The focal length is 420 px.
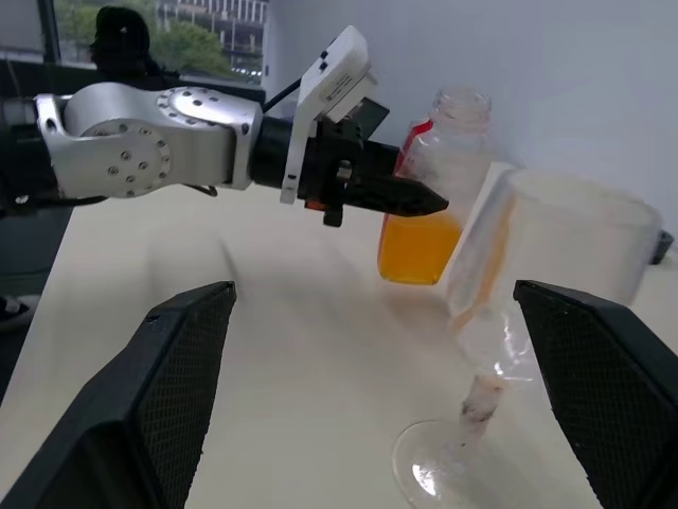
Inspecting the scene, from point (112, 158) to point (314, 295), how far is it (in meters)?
0.181

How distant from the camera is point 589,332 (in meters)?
0.075

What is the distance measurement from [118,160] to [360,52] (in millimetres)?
161

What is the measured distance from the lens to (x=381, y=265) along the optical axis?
1.181ft

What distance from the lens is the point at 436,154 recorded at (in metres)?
0.283

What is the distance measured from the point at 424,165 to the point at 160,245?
0.811 ft

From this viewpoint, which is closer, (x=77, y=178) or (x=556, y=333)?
(x=556, y=333)

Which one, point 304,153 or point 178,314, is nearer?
point 178,314

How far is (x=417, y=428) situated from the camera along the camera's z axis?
0.253 metres

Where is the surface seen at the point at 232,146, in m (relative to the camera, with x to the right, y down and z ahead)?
(-0.069, -0.073, 0.283)

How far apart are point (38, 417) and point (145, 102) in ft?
0.636

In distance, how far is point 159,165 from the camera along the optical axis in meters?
0.268

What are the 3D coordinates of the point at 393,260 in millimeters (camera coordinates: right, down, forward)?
(49, 5, 350)

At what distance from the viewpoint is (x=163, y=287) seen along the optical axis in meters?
0.332

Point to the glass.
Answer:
(551, 255)

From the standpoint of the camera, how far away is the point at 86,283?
323 millimetres

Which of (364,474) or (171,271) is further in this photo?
(171,271)

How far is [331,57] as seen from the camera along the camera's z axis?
10.20 inches
